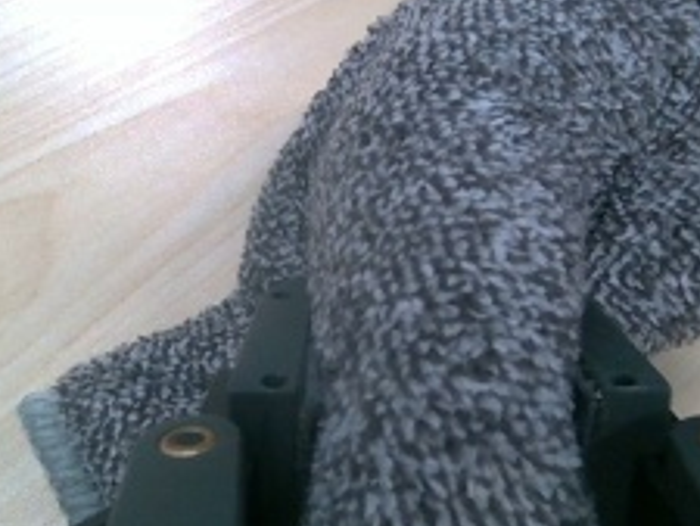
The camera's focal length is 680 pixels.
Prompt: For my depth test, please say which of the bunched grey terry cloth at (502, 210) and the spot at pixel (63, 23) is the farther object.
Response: the spot at pixel (63, 23)

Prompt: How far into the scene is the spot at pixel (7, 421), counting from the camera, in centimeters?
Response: 12.5cm

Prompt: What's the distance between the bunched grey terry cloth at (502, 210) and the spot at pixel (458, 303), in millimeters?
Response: 12mm

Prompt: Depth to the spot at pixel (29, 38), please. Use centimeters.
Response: 18.1cm

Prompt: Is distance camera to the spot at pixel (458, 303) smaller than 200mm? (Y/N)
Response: Y

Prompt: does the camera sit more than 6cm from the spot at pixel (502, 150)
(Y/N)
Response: Y

